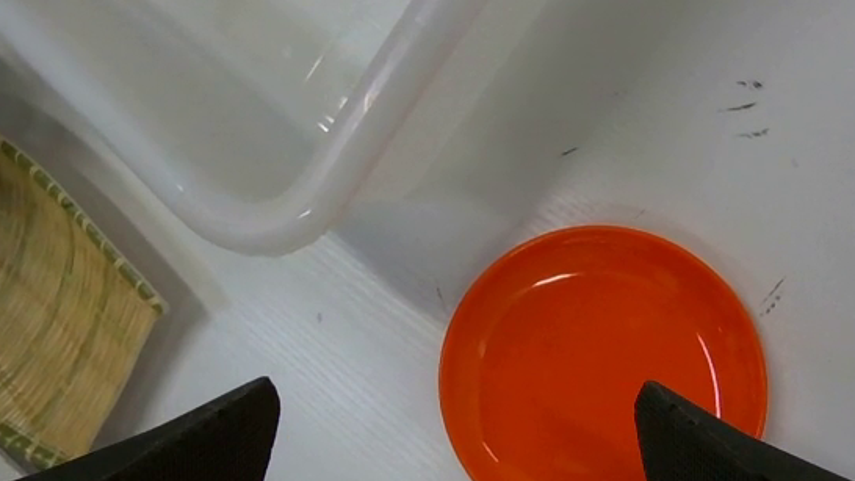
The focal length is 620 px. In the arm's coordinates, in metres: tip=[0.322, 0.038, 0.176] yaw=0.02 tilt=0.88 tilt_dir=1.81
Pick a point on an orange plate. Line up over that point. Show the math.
Orange plate: pixel (595, 311)
Spot straight below the gripper: (551, 350)
Gap right in the image ≈ 0.021 m
Gap up in the image ≈ 0.019 m
Image right, in the arm's axes = (cos(yaw), sin(yaw)) = (cos(0.02), sin(0.02)) = (1.000, 0.020)
Image up, in the arm's axes = (-sin(yaw), cos(yaw)) = (-0.020, 1.000)
Move = gap right * image right + gap up * image up = 0.021 * (1.000, 0.020) + 0.019 * (-0.020, 1.000) = (0.021, 0.019) m
New position = tip + move = (0.322, 0.038) + (0.021, 0.019) = (0.343, 0.057) m
Distance to move = sqrt(0.021^2 + 0.019^2) = 0.028 m
Lined up before moving (within 0.02 m)? 0.028 >= 0.02, so no
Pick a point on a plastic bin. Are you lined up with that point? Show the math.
Plastic bin: pixel (248, 75)
Spot straight below the gripper: (551, 350)
Gap right in the image ≈ -0.174 m
Gap up in the image ≈ 0.152 m
Image right, in the arm's axes = (cos(yaw), sin(yaw)) = (cos(0.02), sin(0.02)) = (1.000, 0.020)
Image up, in the arm's axes = (-sin(yaw), cos(yaw)) = (-0.020, 1.000)
Move = gap right * image right + gap up * image up = -0.174 * (1.000, 0.020) + 0.152 * (-0.020, 1.000) = (-0.177, 0.149) m
New position = tip + move = (0.322, 0.038) + (-0.177, 0.149) = (0.145, 0.187) m
Distance to move = sqrt((-0.177)^2 + 0.149^2) = 0.231 m
Lined up (within 0.02 m)? 0.231 >= 0.02, so no
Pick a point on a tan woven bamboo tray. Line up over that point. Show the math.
Tan woven bamboo tray: pixel (60, 312)
Spot straight below the gripper: (551, 350)
Gap right in the image ≈ -0.307 m
Gap up in the image ≈ 0.017 m
Image right, in the arm's axes = (cos(yaw), sin(yaw)) = (cos(0.02), sin(0.02)) = (1.000, 0.020)
Image up, in the arm's axes = (-sin(yaw), cos(yaw)) = (-0.020, 1.000)
Move = gap right * image right + gap up * image up = -0.307 * (1.000, 0.020) + 0.017 * (-0.020, 1.000) = (-0.307, 0.011) m
New position = tip + move = (0.322, 0.038) + (-0.307, 0.011) = (0.015, 0.049) m
Distance to move = sqrt((-0.307)^2 + 0.011^2) = 0.307 m
Lined up before moving (within 0.02 m)? 0.307 >= 0.02, so no
